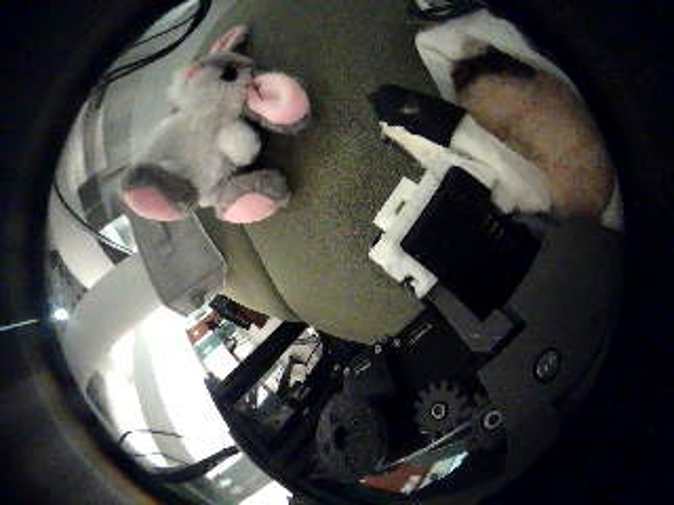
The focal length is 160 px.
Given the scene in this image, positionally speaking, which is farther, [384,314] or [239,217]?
[384,314]

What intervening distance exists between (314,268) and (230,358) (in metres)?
6.819

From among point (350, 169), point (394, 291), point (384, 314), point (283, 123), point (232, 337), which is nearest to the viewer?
point (283, 123)

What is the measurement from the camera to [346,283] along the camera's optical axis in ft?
0.495

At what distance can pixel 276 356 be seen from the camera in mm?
347

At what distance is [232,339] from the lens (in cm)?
471.7

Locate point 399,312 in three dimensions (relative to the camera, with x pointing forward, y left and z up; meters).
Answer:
(0.133, -0.059, -0.059)

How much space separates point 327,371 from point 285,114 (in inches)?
27.17

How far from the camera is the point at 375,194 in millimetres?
97

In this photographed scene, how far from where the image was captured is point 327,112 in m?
0.084

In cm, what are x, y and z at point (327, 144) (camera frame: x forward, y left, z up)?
(9.6, 0.5, 7.2)

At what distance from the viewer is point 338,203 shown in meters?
0.114

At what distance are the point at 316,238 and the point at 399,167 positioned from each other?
9.0 cm

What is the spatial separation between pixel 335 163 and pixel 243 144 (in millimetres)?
65

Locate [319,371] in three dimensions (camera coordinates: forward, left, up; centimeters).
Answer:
(49.2, 5.8, -45.6)

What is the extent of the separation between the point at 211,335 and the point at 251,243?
692.3 cm

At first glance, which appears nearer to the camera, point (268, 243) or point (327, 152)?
point (327, 152)

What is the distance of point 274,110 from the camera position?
68 mm

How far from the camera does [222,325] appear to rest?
4.842 m

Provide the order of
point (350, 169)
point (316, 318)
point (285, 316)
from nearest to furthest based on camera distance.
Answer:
point (350, 169) → point (316, 318) → point (285, 316)

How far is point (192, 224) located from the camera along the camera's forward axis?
0.936ft

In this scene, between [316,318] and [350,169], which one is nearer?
[350,169]

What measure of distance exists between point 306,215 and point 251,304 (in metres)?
0.391
